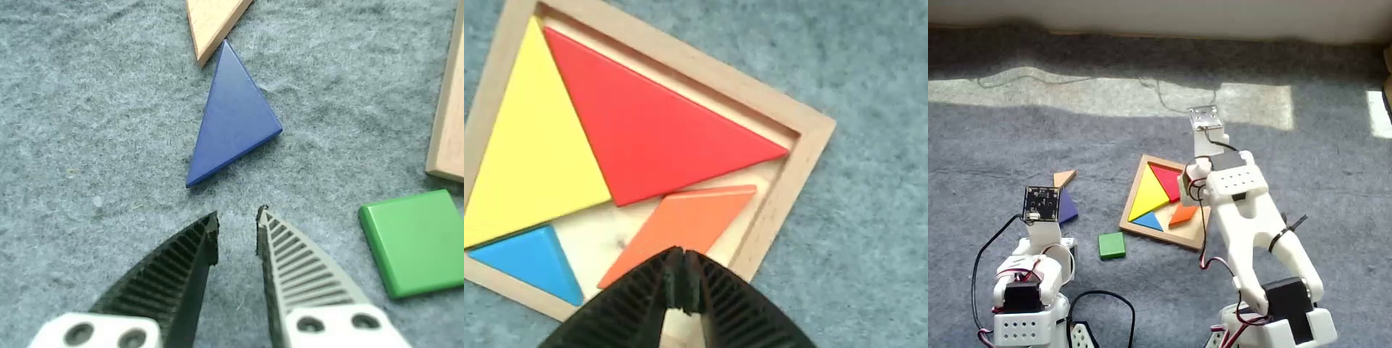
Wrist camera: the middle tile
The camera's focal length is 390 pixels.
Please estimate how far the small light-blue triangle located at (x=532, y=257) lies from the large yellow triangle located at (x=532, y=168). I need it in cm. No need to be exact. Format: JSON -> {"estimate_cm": 4}
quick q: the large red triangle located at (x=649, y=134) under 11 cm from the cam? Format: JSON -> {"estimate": false}
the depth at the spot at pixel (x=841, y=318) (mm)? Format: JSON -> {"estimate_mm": 156}
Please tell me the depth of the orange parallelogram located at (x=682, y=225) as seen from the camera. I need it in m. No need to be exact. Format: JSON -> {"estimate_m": 0.15}
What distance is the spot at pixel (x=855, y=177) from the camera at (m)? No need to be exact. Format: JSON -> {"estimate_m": 0.15}
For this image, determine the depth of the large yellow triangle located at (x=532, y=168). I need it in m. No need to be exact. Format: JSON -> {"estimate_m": 0.14}
